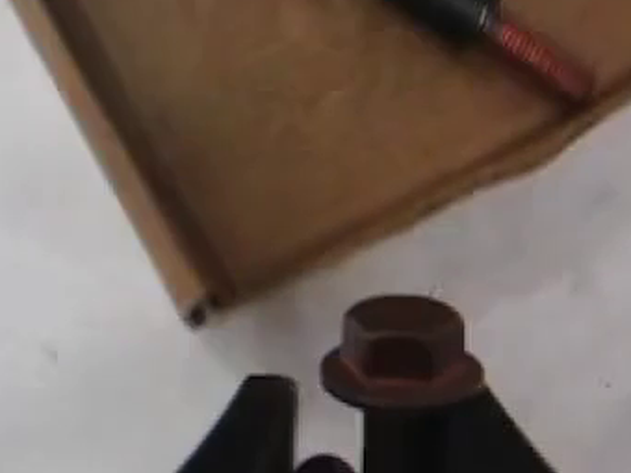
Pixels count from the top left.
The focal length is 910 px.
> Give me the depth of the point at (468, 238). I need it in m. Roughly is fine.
Approximately 0.22 metres.
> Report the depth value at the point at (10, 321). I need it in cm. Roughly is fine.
Approximately 21 centimetres.
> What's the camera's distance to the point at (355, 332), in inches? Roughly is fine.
Approximately 4 inches.
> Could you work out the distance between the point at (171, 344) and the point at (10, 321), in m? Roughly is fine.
Approximately 0.04 metres.
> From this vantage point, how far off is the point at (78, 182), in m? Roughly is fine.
Approximately 0.21 metres.
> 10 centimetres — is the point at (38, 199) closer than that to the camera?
No.
